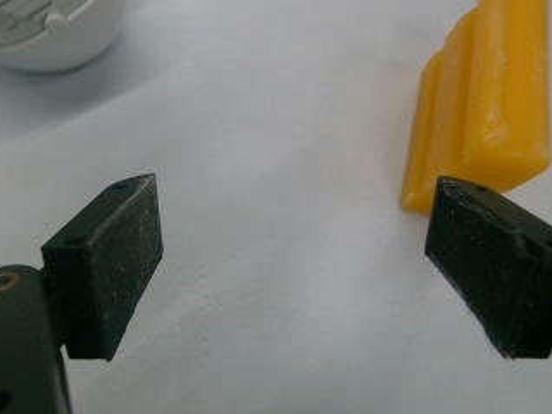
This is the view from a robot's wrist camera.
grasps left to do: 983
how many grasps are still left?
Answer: There are 983 grasps left.
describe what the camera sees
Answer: Two black gripper fingers are open over a white surface, with a ridged yellow-orange block at the upper right and part of a pale rounded object at the top left.
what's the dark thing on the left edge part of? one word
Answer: gripper
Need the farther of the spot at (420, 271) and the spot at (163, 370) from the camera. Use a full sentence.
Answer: Between the spot at (420, 271) and the spot at (163, 370), the one lying at greater depth is the spot at (420, 271).
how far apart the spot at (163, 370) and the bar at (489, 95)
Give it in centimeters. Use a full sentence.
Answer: Measured in 3D, the distance from the spot at (163, 370) to the bar at (489, 95) is 17.2 centimetres.
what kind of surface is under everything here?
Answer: a plain white surface
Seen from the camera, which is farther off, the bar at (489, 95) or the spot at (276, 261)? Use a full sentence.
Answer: For the bar at (489, 95) versus the spot at (276, 261), the deeper object is the spot at (276, 261).
